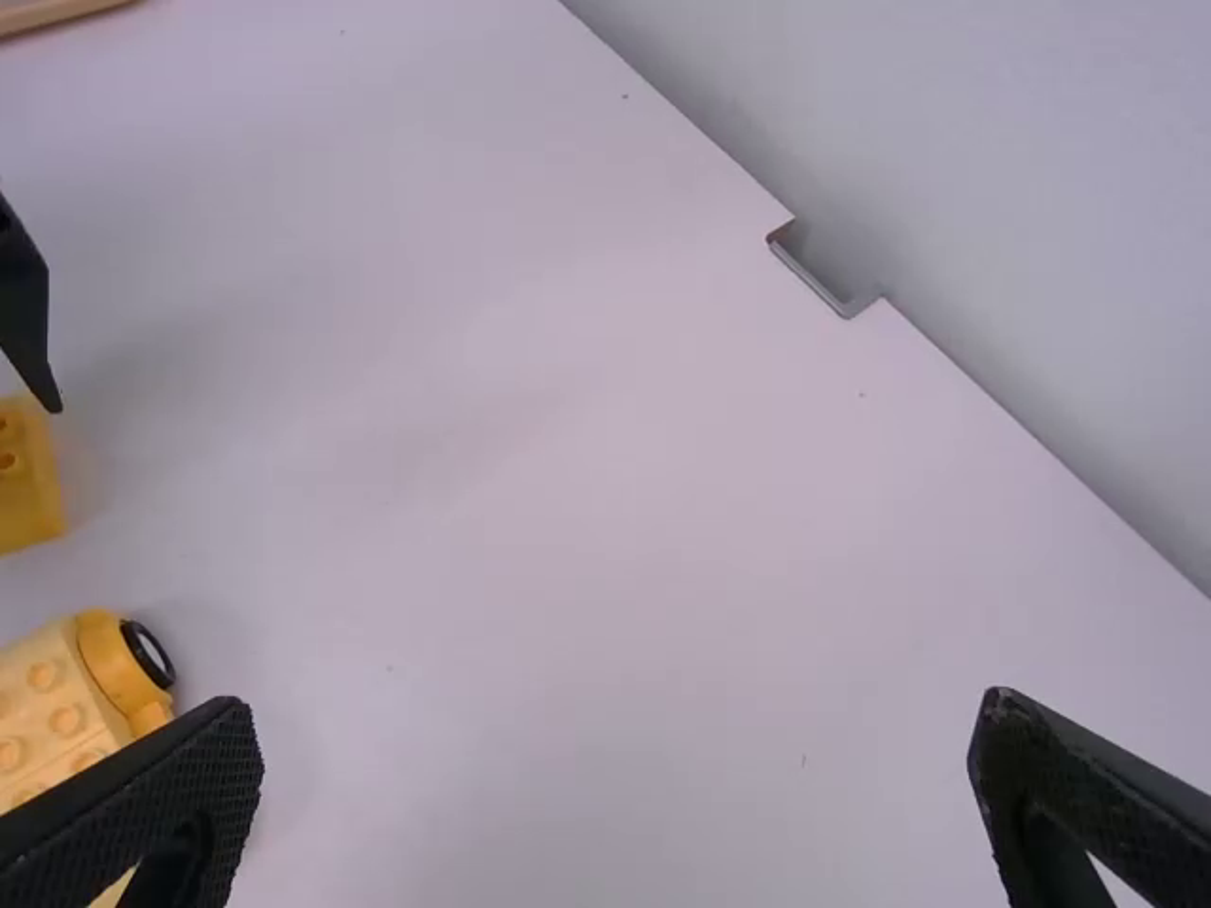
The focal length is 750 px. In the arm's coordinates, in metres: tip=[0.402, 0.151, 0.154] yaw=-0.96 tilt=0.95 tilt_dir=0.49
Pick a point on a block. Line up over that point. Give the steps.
Block: at (31, 509)
Going straight down, the gripper lands at: (529, 812)
Error right in the image ≈ -0.186 m
Error up in the image ≈ 0.099 m
Image right, in the arm's axes = (cos(yaw), sin(yaw)) = (cos(-0.96), sin(-0.96)) = (0.574, -0.819)
Image up, in the arm's axes = (-sin(yaw), cos(yaw)) = (0.819, 0.574)
Move = error right × image right + error up × image up = -0.186 × (0.574, -0.819) + 0.099 × (0.819, 0.574) = (-0.026, 0.209) m
Target = tip + move = (0.402, 0.151) + (-0.026, 0.209) = (0.376, 0.360) m
Distance to move = √((-0.026)² + 0.209²) = 0.211 m
Lined up before moving (within 0.02 m)? 0.211 ≥ 0.02, so no
